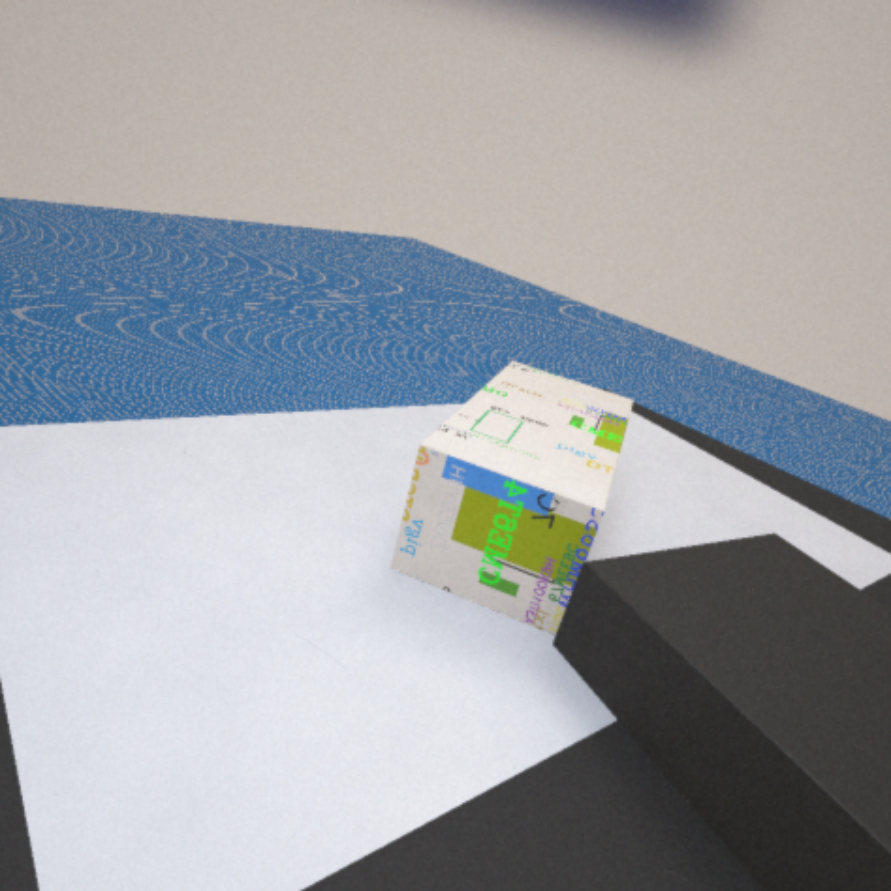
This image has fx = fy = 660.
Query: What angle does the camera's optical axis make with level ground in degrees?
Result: Around 24 degrees.
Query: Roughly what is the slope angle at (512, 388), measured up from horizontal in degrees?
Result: Around 0 degrees.
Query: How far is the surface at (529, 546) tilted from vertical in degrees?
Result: Around 0 degrees.
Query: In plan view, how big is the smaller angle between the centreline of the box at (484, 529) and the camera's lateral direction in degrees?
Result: Around 71 degrees.
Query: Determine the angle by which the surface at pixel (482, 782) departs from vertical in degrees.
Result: Around 89 degrees.
